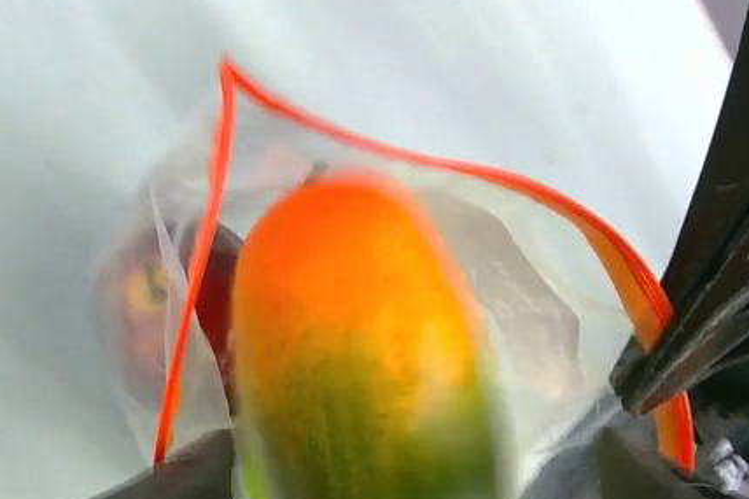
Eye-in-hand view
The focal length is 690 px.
end effector lateral offset to the orange-green toy mango @ (x=366, y=410): 1.0 centimetres to the left
